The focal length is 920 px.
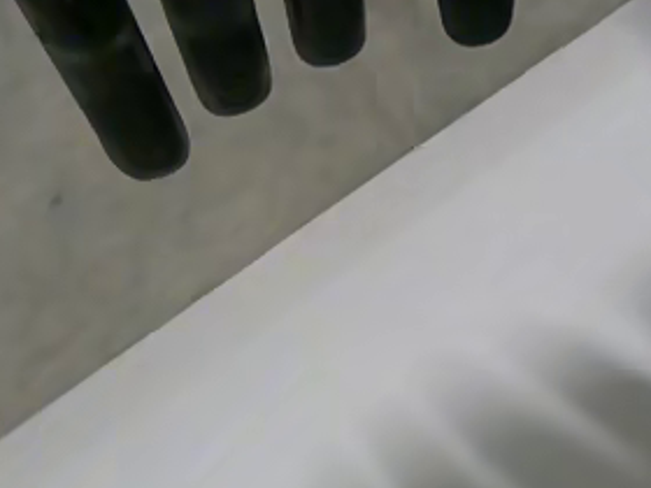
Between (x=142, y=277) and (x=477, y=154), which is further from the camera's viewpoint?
(x=142, y=277)

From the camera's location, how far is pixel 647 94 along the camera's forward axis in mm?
419

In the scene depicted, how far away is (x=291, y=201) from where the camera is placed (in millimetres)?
628

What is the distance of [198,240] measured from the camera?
620 mm

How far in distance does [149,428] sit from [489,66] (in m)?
0.36

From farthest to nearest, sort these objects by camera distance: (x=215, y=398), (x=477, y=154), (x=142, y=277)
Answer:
(x=142, y=277) > (x=477, y=154) > (x=215, y=398)

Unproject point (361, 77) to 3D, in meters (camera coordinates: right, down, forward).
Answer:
(0.026, -0.109, 0.625)

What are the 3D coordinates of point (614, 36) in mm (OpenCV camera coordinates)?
(183, -132, 571)

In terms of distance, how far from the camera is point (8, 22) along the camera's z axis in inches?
22.93

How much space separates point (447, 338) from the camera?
32.6cm

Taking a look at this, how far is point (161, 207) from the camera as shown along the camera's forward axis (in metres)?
0.61

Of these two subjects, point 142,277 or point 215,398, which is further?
point 142,277

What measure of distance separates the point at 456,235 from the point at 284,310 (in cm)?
10.9

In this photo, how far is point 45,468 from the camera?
0.47 meters

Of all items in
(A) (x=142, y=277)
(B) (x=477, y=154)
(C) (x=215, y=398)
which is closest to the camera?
(C) (x=215, y=398)

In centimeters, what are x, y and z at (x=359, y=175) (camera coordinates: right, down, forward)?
(2.5, -4.6, 63.5)

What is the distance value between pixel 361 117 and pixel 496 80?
101mm

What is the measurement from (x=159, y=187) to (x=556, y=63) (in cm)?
26.9

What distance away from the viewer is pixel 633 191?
0.34 meters

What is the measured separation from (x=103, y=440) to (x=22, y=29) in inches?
10.39

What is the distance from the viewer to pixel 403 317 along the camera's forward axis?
14.29 inches

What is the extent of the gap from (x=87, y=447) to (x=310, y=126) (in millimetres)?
264
